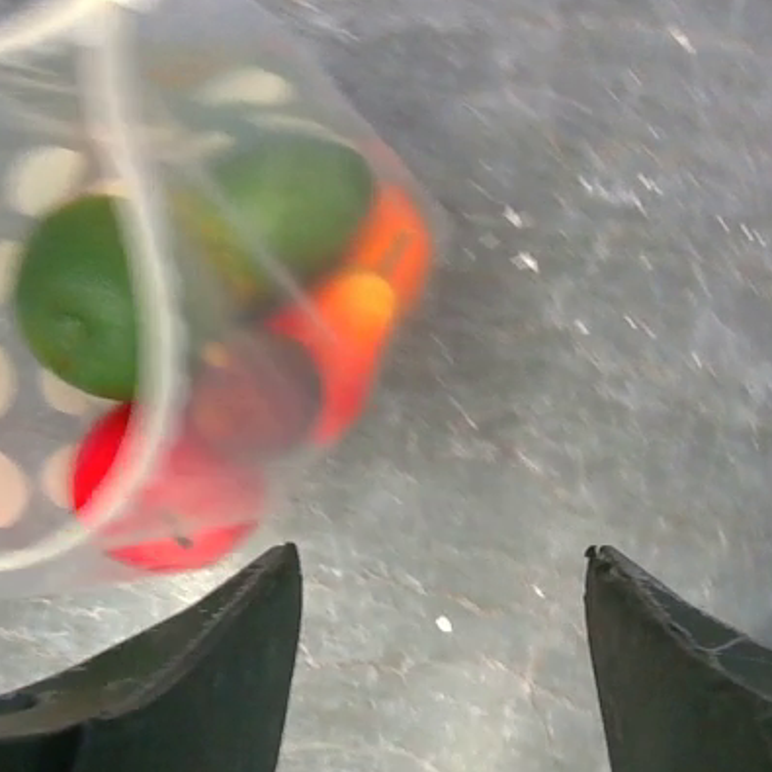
The physical length of the green fruit at pixel (75, 296) comes to roughly 6.7 cm.
